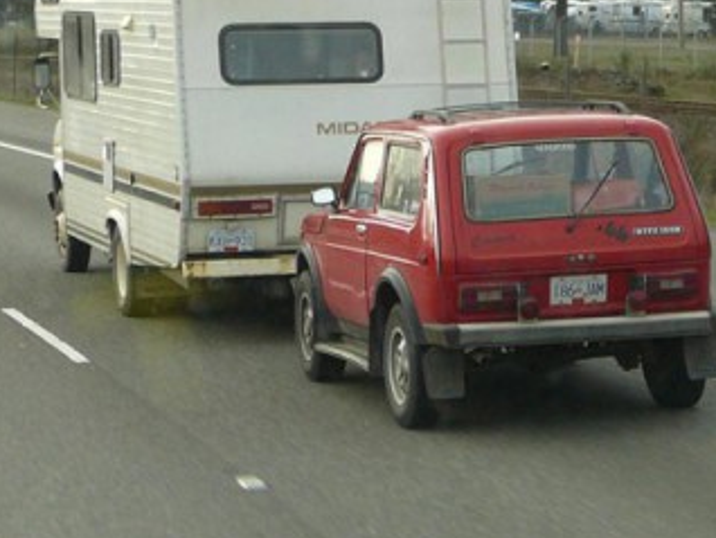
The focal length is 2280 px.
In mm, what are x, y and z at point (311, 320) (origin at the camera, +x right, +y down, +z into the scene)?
(-276, 310, 13709)

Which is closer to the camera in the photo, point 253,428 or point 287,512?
point 287,512

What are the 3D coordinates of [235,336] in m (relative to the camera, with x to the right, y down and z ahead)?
(-0.86, 0.47, 16.05)

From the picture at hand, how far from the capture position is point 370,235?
12547 millimetres

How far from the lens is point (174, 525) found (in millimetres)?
9793

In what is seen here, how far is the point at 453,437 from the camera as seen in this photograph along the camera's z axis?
1176 cm

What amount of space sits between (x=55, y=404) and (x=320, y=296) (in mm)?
1660

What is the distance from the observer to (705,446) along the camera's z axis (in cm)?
1132

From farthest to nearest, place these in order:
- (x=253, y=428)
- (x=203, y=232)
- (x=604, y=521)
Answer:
(x=203, y=232), (x=253, y=428), (x=604, y=521)

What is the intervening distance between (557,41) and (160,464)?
215 ft

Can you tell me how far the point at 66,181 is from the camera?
19658 mm

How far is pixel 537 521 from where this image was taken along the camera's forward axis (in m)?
9.69

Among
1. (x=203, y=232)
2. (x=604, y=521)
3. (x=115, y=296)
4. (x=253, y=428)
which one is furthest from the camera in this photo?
(x=115, y=296)

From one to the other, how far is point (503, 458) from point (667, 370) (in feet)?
4.82

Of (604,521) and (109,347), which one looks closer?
(604,521)

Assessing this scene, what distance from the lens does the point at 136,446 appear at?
1174 centimetres

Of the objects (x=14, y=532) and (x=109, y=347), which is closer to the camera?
(x=14, y=532)

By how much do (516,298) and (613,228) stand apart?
25.1 inches

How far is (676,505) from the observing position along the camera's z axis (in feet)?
32.6

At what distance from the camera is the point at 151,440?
470 inches

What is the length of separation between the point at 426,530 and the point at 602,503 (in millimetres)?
912

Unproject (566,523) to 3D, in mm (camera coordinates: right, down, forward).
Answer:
(879, 1074, 9620)

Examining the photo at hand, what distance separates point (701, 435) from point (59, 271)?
9.79 metres
